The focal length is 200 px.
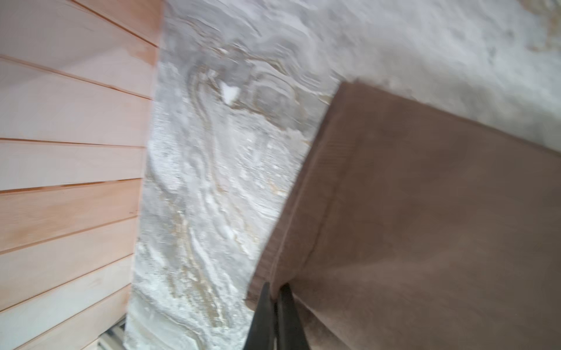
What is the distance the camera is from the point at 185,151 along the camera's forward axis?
222mm

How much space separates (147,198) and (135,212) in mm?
111

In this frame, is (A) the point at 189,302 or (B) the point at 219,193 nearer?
(B) the point at 219,193

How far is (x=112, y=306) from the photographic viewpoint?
0.355 metres

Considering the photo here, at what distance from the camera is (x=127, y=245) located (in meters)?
0.341

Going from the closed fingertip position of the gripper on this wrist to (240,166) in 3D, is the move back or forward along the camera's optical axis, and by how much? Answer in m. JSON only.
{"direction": "forward", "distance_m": 0.102}

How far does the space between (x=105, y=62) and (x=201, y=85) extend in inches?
5.40

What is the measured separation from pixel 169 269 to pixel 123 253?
0.493 ft

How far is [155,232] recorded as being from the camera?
256mm

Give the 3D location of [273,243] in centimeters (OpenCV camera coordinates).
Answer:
(-0.2, 5.7, 18.9)

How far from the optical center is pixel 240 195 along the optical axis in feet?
0.657

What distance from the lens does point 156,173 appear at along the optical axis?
244mm

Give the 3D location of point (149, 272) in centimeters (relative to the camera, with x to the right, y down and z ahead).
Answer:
(-17.4, 11.9, 27.2)

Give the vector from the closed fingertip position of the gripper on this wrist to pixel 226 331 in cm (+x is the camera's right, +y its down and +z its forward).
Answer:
(-5.6, 11.4, 13.5)

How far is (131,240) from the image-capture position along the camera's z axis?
1.130 ft

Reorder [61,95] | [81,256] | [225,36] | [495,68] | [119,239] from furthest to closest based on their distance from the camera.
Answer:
[119,239] → [81,256] → [61,95] → [225,36] → [495,68]

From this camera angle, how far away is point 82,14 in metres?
0.206

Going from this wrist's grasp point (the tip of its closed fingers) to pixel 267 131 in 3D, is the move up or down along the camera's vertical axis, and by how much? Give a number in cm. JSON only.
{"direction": "up", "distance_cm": 9.3}

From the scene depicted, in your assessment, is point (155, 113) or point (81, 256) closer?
point (155, 113)

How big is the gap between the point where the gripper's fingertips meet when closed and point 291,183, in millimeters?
98

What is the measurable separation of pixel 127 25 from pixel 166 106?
116 mm

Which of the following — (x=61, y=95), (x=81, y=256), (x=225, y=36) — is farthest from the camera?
(x=81, y=256)

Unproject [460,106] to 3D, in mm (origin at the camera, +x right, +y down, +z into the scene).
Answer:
(121, -45, 128)

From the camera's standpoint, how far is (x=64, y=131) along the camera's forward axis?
22.3cm

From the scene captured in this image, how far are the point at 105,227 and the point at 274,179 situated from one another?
0.945 feet

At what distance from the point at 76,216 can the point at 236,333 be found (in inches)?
9.91
